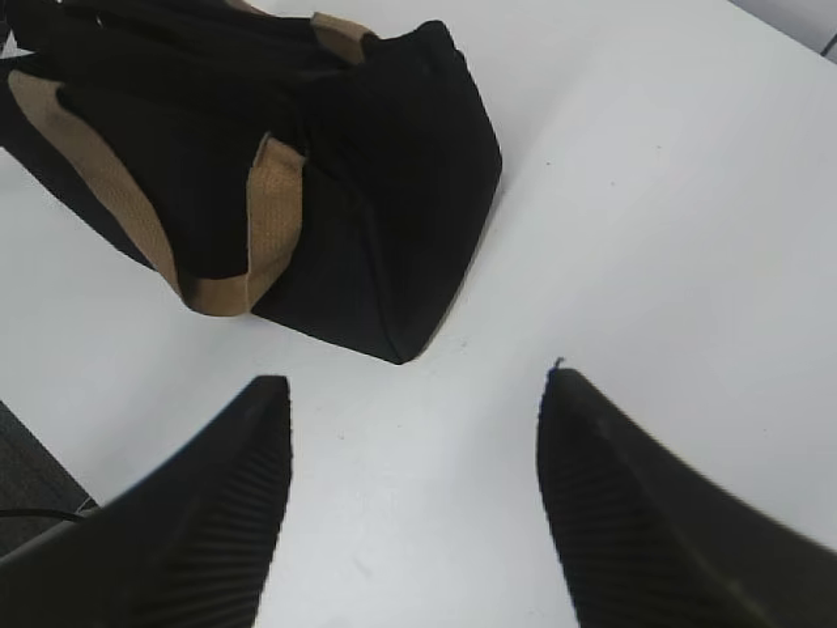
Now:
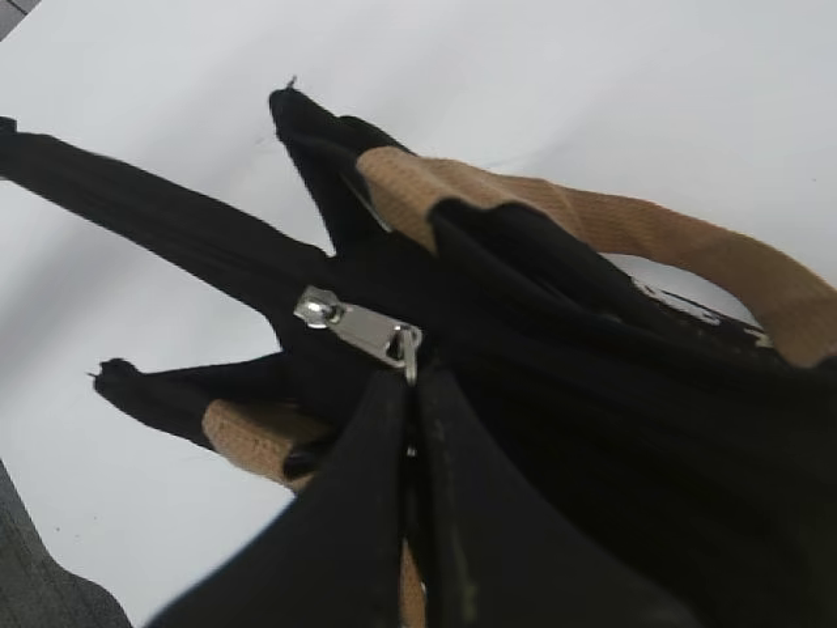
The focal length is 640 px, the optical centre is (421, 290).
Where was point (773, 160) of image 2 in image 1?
[409, 20]
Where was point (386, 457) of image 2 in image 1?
on the gripper
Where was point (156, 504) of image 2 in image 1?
out of view
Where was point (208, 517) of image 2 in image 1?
[32, 279]
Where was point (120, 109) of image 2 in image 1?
out of view
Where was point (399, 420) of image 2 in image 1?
on the gripper
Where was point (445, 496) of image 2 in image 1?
on the gripper
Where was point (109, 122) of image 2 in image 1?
out of view
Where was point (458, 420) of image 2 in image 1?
on the gripper
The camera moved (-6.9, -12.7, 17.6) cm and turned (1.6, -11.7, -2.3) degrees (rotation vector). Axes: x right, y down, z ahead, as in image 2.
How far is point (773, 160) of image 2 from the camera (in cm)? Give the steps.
Match in image 1: (409, 20)
Lens distortion: small
With the camera's turn undone = (409, 20) rotated by (-1.6, 11.7, 2.3) degrees = (551, 38)
Disparity in x = 551 - 773 = -222 px
Pixels from centre = 551 - 421 = 130 px
Depth = (focal length × move right - pixels from centre × move ahead) / disparity = (640 × (-6.9) - 130 × 17.6) / (-222) = (-4416 - 2288) / (-222) = -6704 / (-222) = 30.2 cm
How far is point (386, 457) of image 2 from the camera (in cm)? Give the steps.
Match in image 1: it moves with the camera, so can't triangulate
Estimated depth ≈ 8.7 cm
